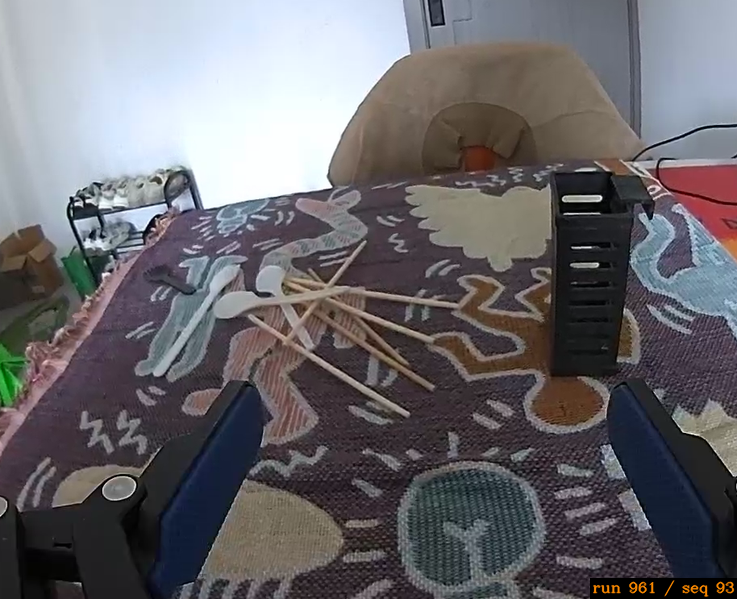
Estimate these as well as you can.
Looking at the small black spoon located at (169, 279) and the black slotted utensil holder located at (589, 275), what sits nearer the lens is the black slotted utensil holder.
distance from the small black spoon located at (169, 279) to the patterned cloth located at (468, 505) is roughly 44.1 centimetres
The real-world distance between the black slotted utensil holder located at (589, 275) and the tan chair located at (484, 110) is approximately 63.2 centimetres.
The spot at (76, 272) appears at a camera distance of 218.0 centimetres.
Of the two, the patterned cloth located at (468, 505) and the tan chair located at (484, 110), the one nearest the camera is the patterned cloth.
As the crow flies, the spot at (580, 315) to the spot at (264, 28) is 180.0 centimetres.
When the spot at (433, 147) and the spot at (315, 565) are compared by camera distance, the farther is the spot at (433, 147).
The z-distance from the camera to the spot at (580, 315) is 29.1 centimetres.
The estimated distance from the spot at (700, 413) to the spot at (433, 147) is 70.3 centimetres.
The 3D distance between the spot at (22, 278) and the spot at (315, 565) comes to 281.0 centimetres.
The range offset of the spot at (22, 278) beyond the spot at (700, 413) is 203.0 centimetres.
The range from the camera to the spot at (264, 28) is 166.4 centimetres.
